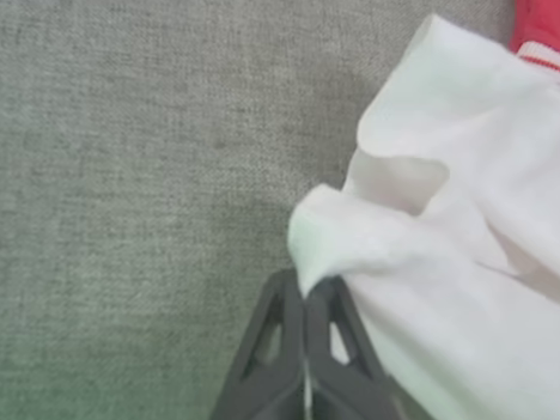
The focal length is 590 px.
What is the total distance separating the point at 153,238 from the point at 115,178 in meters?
0.015

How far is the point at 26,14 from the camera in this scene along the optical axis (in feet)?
0.434

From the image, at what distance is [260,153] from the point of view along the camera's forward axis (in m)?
0.134

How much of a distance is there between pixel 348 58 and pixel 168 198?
0.061 metres

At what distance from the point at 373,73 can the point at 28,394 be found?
0.107 meters

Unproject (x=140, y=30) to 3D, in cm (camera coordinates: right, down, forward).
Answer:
(-3.2, -4.2, 13.8)

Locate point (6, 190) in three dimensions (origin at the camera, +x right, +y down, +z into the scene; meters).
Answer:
(-0.053, -0.004, 0.118)

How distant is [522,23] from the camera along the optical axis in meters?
0.171

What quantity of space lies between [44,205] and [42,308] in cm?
2.0

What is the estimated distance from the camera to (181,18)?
142mm

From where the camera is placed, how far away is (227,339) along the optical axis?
0.394ft

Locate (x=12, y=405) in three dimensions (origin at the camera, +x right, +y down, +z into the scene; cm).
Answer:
(-4.7, 3.5, 10.8)

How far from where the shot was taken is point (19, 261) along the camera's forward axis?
0.375 feet

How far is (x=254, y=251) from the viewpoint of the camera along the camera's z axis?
0.416 feet

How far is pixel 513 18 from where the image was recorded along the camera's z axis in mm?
175

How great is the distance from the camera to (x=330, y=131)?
0.142 metres
